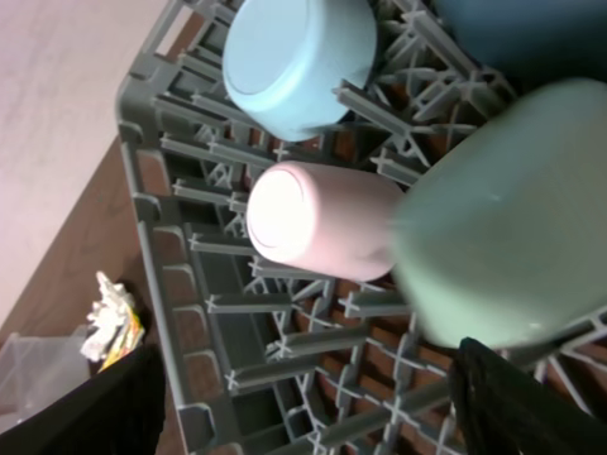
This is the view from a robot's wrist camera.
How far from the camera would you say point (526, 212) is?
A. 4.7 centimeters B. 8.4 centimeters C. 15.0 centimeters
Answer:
C
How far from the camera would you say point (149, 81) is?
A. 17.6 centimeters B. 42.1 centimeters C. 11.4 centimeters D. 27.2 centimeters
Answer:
B
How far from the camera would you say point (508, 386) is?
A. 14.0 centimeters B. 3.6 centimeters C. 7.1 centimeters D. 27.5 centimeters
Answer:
C
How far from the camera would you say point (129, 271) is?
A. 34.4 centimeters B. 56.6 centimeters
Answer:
B
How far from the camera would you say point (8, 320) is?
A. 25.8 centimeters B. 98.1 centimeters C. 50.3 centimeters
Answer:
B
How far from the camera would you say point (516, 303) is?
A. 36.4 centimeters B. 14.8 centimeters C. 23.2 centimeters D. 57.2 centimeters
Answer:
B
